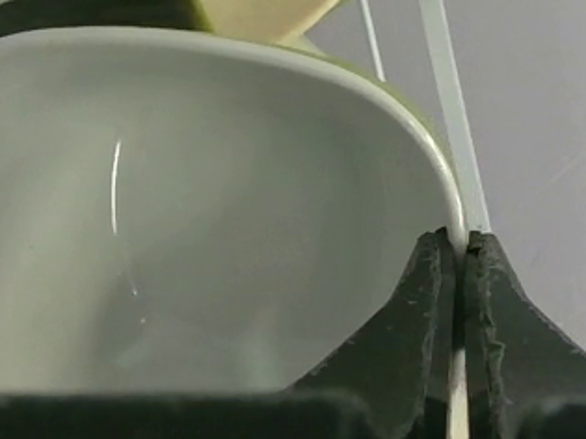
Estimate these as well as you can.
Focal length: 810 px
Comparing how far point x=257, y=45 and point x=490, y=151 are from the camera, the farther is point x=490, y=151.
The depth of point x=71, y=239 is 17.9 cm.
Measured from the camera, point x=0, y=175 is 16.6 cm away.
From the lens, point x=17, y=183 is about 16.8 cm away.
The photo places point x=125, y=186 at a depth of 17.8 cm.
